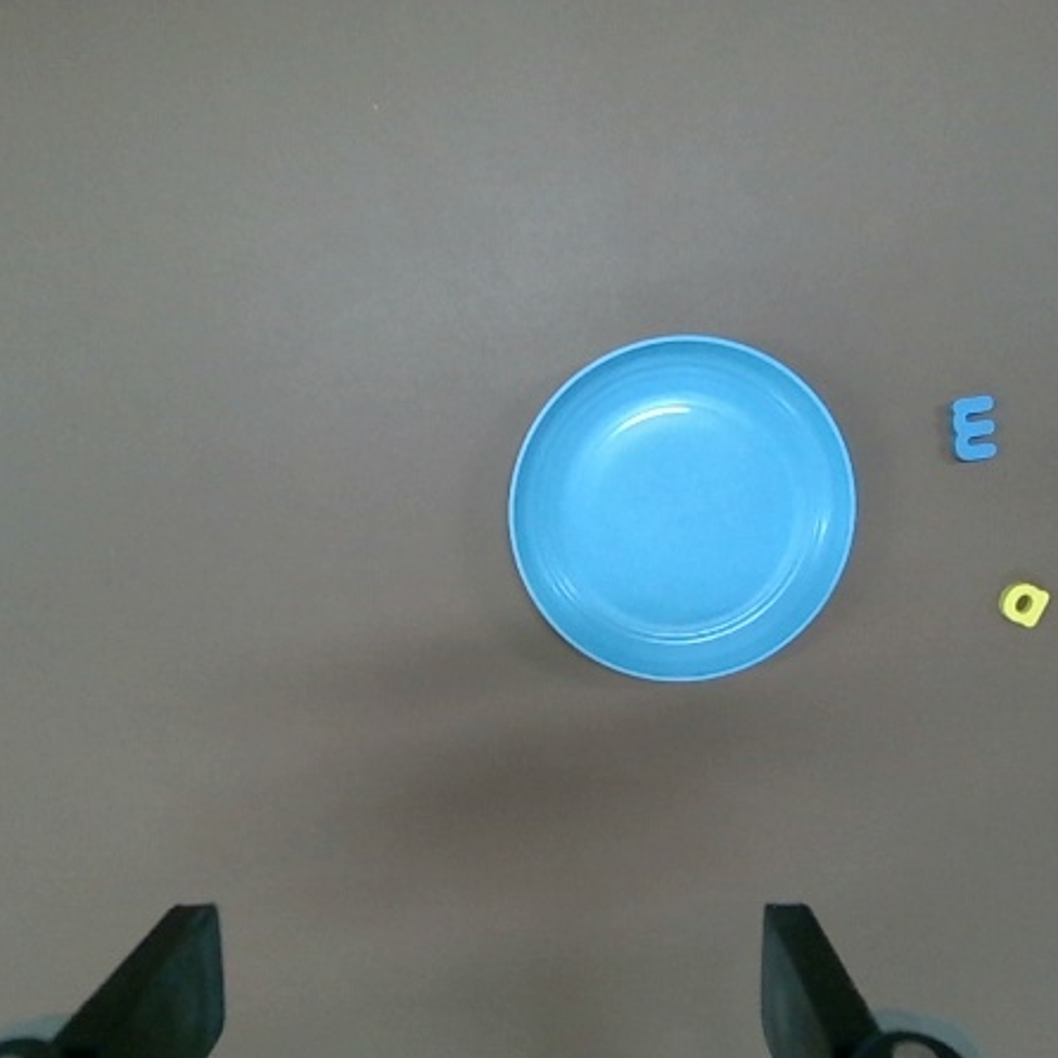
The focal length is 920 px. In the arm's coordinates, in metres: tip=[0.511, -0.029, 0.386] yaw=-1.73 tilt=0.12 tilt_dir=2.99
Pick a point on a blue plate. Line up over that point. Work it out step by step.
Blue plate: pixel (682, 506)
Where the gripper would land: (534, 554)
Error right in the image: about 0.086 m
Error up in the image: about 0.024 m
Image right, in the arm's axes = (cos(yaw), sin(yaw)) = (cos(-1.73), sin(-1.73)) = (-0.159, -0.987)
Image up, in the arm's axes = (-sin(yaw), cos(yaw)) = (0.987, -0.159)
Move = error right * image right + error up * image up = 0.086 * (-0.159, -0.987) + 0.024 * (0.987, -0.159) = (0.010, -0.089) m
Target = tip + move = (0.511, -0.029) + (0.010, -0.089) = (0.521, -0.118) m
Length of the move = sqrt(0.010^2 + (-0.089)^2) = 0.090 m
Lined up before the move (within 0.02 m)? 0.090 >= 0.02, so no
